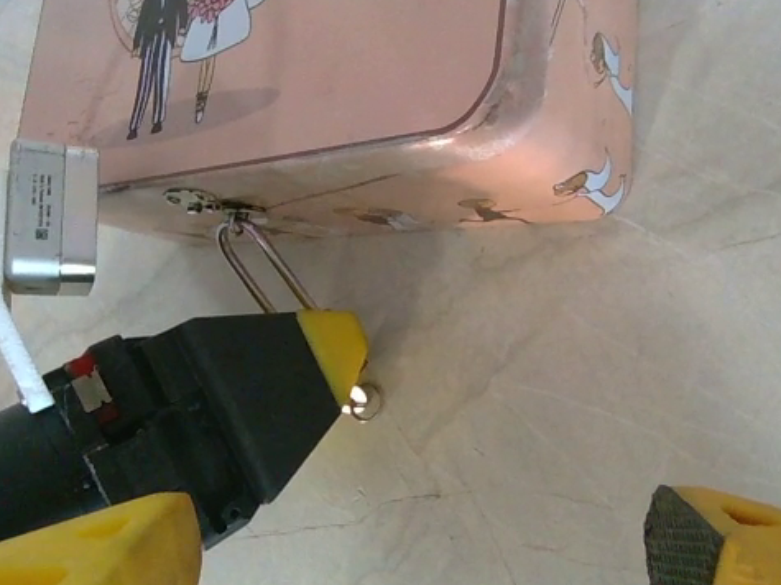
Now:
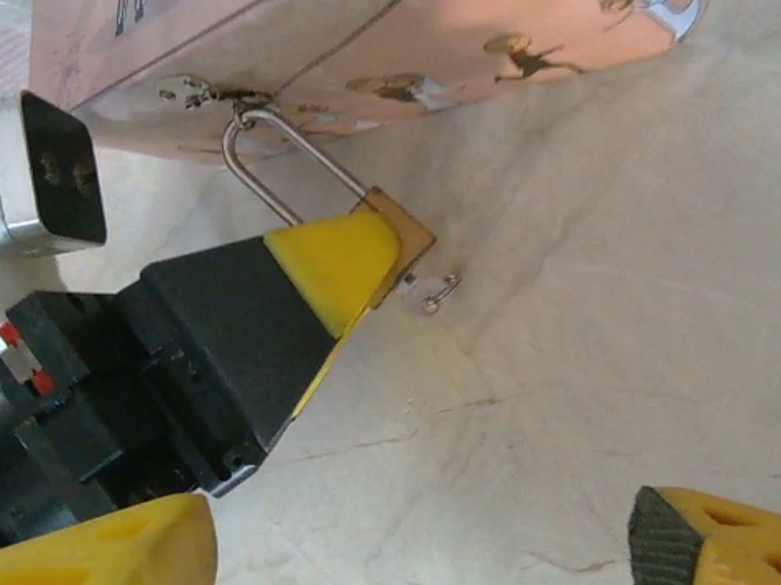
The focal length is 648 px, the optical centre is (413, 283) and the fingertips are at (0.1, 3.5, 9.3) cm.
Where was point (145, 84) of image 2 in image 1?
[157, 188]
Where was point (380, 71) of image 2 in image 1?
[367, 205]
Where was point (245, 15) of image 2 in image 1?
[272, 163]
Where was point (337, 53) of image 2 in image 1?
[337, 192]
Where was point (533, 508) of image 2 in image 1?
out of view
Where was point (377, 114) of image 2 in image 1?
[350, 227]
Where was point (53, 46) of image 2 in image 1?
[49, 127]
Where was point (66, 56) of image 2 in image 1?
[65, 140]
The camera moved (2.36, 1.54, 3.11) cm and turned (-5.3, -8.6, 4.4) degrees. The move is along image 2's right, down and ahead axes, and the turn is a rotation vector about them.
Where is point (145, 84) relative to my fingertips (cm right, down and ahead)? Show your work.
Same point in image 1: (157, 188)
Lens distortion: small
Without the rotation = (157, 188) rotated by (5.3, 8.6, -4.4) degrees = (252, 148)
Parallax in x = 252 - 145 = 107 px
Pixels from centre = 252 - 413 = -161 px
Depth = (focal length * move right - pixels from centre * move ahead) / parallax = (648 * 2.36 - (-161) * 3.11) / 107 = (1529.28 - (-500.71)) / 107 = 2029.99 / 107 = 19.0 cm
Right of the camera = (x - centre x) * depth / focal length = (145 - 413) * 19.0 / 648 = -7.9 cm
Down from the camera = (y - centre y) * depth / focal length = (84 - 283) * 19.0 / 648 = -5.8 cm
Offset = (right, down, depth) - fingertips = (-7.9, -5.8, 19.0) - (0.1, 3.5, 9.3) = (-8.0, -9.3, 9.7) cm
Between the fingers? no
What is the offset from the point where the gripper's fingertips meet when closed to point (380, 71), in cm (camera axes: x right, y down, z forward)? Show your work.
Same point in image 1: (367, 205)
Lens distortion: small
Without the rotation = (367, 205) rotated by (5.3, 8.6, -4.4) degrees = (456, 143)
Parallax in x = 456 - 380 = 76 px
Pixels from centre = 456 - 413 = 43 px
Depth = (focal length * move right - pixels from centre * move ahead) / parallax = (648 * 2.36 - 43 * 3.11) / 76 = (1529.28 - 133.73) / 76 = 1395.55 / 76 = 18.4 cm
Right of the camera = (x - centre x) * depth / focal length = (380 - 413) * 18.4 / 648 = -0.9 cm
Down from the camera = (y - centre y) * depth / focal length = (71 - 283) * 18.4 / 648 = -6.0 cm
Offset = (right, down, depth) - fingertips = (-0.9, -6.0, 18.4) - (0.1, 3.5, 9.3) = (-1.0, -9.5, 9.1) cm
Between the fingers? no
